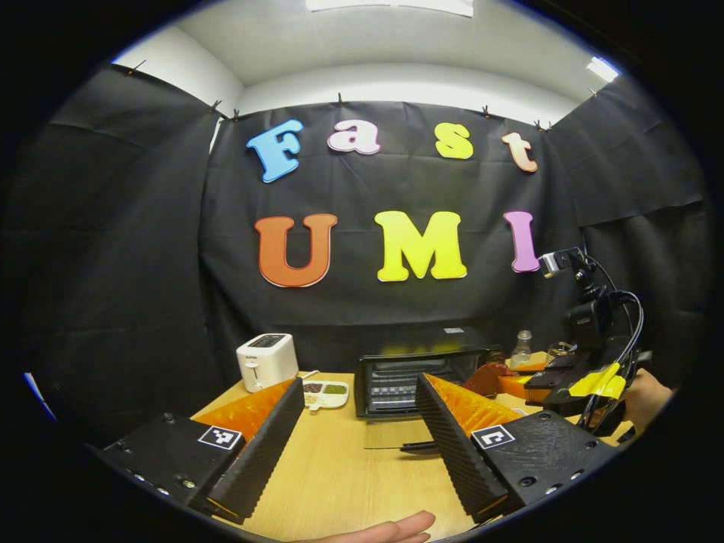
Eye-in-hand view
From this vantage point, how far off is point 274,390? Answer in centimetres.
11.6 cm
Determine whether the oven located at 403,377 is located at a distance greater than 110 cm from the camera.
No
distance camera point 483,235
Answer in centimetres.
83.9 cm
Which one is more in the foreground, point 291,228 or the door located at 396,434?
The door located at 396,434
Note to self: check how much farther point 467,105 is from the camera than point 175,218. Answer in centimetres.
29.8 cm
Give me the range from the camera to point 253,380. Answer in centimetres.
53.1 cm
If I'm looking through this camera, how far away is point 252,343? Answer in centimetres.
60.1 cm
